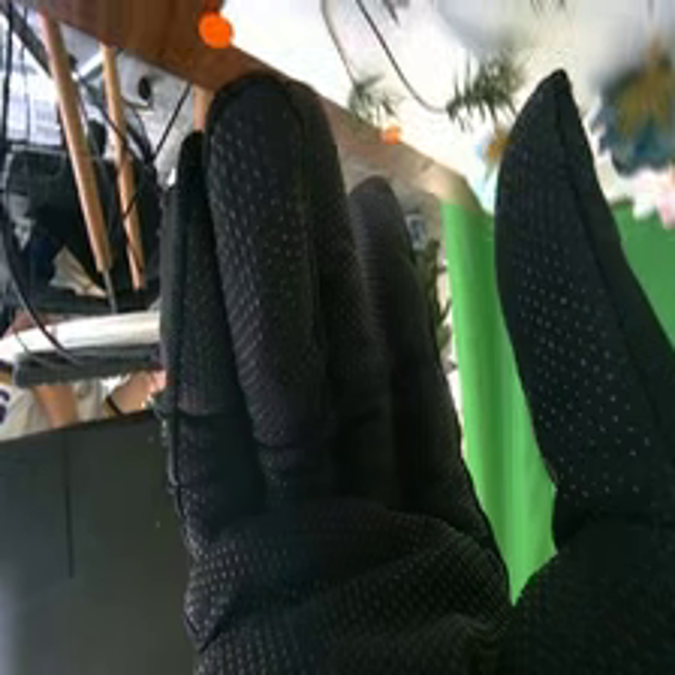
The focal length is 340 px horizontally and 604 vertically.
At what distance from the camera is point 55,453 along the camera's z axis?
675 millimetres

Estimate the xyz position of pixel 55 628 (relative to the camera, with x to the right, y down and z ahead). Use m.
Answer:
(-0.535, 0.310, 0.635)

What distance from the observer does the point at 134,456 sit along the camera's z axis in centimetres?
74.5

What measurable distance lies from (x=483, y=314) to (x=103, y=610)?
1266mm

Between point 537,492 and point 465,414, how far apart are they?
303mm

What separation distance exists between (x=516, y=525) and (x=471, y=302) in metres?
0.527

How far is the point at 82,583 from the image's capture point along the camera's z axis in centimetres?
66.5

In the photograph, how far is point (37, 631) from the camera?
0.622m

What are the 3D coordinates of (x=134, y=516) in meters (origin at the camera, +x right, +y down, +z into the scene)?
(-0.445, 0.220, 0.727)

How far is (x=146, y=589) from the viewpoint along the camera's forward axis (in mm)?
718

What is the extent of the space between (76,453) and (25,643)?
195 millimetres

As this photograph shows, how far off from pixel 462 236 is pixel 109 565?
115.3 cm

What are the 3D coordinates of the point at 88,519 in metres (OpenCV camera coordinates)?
(-0.512, 0.211, 0.686)

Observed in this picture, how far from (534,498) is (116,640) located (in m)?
1.340

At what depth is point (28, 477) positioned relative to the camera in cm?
64.8

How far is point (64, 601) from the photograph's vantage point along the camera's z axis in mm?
647

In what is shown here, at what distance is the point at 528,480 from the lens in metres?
1.295

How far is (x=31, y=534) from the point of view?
63.7 cm
